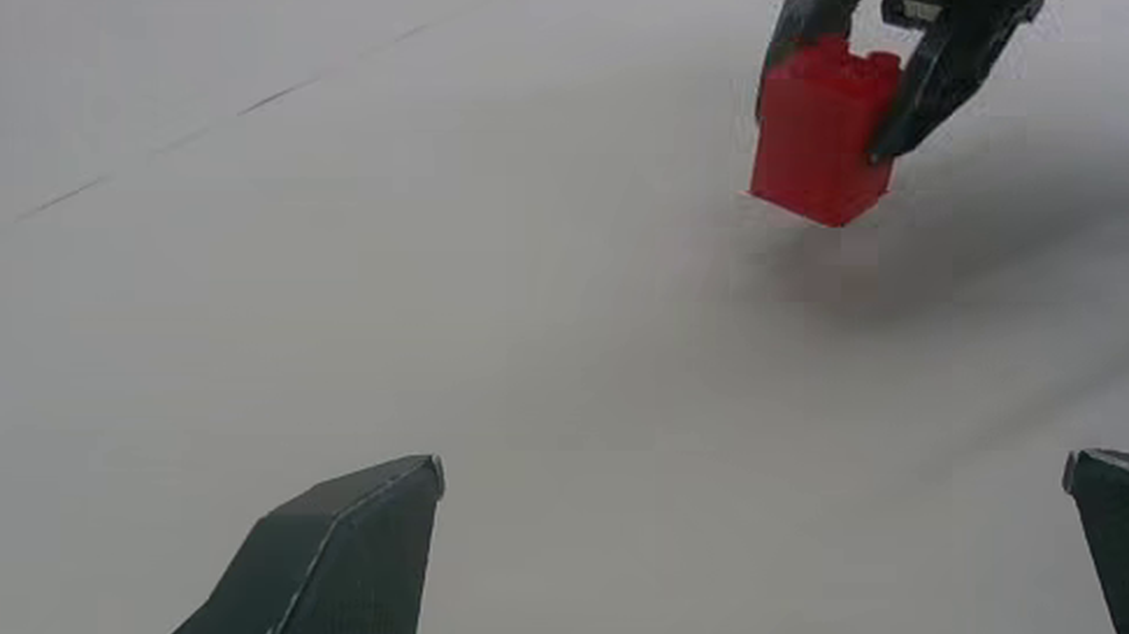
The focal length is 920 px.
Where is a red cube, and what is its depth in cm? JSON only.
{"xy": [828, 98], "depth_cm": 26.8}
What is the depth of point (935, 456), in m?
0.23
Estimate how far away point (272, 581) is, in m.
0.07
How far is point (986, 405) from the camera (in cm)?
24.3
